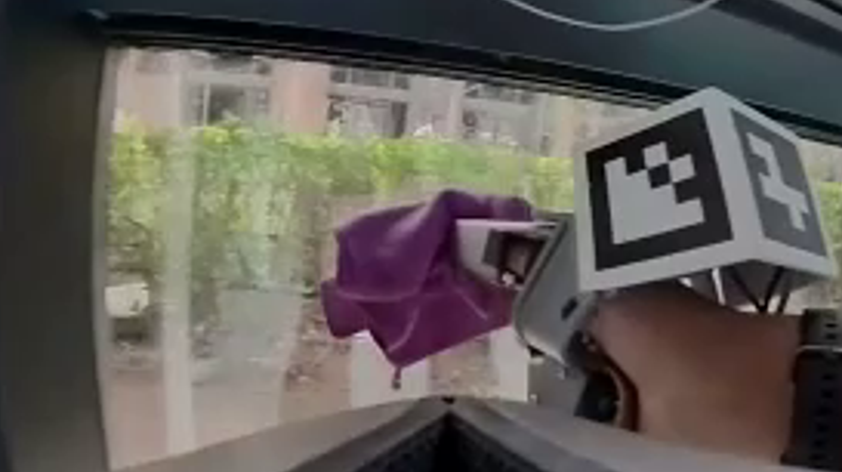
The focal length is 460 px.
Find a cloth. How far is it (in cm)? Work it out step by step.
Position in the image: (399, 282)
Opposite edges: (410, 208), (455, 343)
Apparent size = √((455 - 410)² + (343 - 208)²) = 142 px
Real size ≈ 9.4 cm
Distance from the camera = focal length · real size / apparent size = 460 · 9.4 / 142 = 30.5 cm
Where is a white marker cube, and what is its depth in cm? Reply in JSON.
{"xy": [701, 183], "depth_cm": 14.7}
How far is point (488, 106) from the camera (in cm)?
35.1
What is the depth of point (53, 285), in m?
0.212
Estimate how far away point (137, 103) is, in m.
0.282
